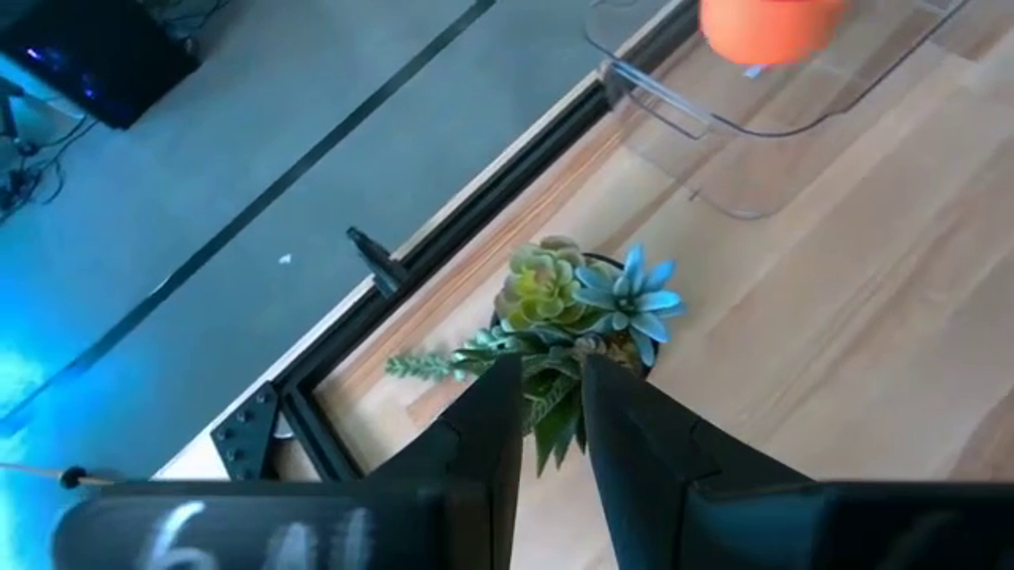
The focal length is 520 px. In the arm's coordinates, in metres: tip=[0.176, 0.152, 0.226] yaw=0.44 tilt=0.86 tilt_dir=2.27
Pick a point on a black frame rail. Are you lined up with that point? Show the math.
Black frame rail: at (396, 271)
Where the gripper would land if it went straight down: (643, 491)
Offset right in the picture ≈ -0.164 m
Offset up in the picture ≈ 0.161 m
Picture right, in the arm's axes = (cos(yaw), sin(yaw)) = (cos(0.44), sin(0.44)) = (0.905, 0.426)
Picture up, in the arm's axes = (-sin(yaw), cos(yaw)) = (-0.426, 0.905)
Move = offset right × picture right + offset up × picture up = -0.164 × (0.905, 0.426) + 0.161 × (-0.426, 0.905) = (-0.217, 0.076) m
Goal = tip + move = (0.176, 0.152) + (-0.217, 0.076) = (-0.041, 0.228) m
Length of the move = √((-0.217)² + 0.076²) = 0.230 m
Lined up (within 0.02 m)? 0.230 ≥ 0.02, so no
